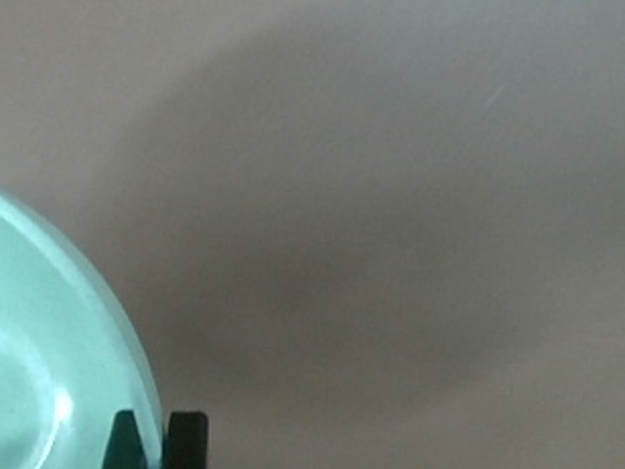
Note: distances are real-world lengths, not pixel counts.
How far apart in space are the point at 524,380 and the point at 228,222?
0.371ft

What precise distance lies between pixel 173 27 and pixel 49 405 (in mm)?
137

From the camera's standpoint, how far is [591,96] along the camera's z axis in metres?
0.263

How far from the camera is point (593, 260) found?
0.893 ft

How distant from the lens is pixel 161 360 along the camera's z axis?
0.927 ft

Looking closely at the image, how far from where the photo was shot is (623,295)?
27.4 centimetres

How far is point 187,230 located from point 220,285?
22 millimetres

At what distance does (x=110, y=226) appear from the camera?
0.275 meters

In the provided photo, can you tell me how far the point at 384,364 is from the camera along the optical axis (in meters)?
0.280

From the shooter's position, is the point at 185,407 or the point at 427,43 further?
the point at 185,407

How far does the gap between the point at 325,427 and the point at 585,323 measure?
0.094 metres

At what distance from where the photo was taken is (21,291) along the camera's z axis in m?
0.170

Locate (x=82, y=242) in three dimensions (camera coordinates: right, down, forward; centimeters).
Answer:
(-8.3, 0.3, 27.6)

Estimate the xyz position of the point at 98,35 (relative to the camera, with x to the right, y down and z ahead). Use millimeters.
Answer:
(-75, -69, 263)

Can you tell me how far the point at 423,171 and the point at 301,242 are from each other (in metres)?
0.048

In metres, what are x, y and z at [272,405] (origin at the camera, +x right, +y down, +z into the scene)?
(-0.015, 0.060, 0.284)

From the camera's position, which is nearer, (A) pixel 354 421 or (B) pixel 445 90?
(B) pixel 445 90

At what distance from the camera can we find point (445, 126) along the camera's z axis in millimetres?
266

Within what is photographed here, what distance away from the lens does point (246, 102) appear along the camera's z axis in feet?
0.873

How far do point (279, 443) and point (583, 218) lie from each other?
0.129 meters
